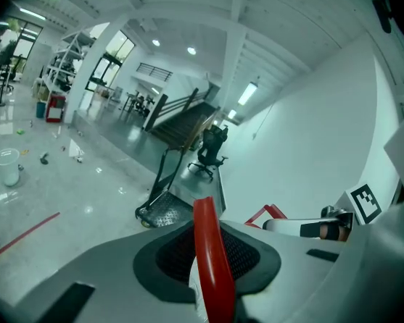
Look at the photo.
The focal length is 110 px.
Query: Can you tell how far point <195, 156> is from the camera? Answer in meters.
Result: It's 3.828 meters away.
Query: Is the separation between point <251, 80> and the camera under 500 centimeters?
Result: Yes
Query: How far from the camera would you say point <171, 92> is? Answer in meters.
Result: Estimated at 3.340 meters.
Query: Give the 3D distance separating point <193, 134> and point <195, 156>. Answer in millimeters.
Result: Just about 917 millimeters.
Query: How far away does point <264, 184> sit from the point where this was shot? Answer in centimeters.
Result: The camera is 106.7 centimeters from point <264, 184>.
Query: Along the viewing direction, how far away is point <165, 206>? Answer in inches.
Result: The camera is 46.2 inches from point <165, 206>.
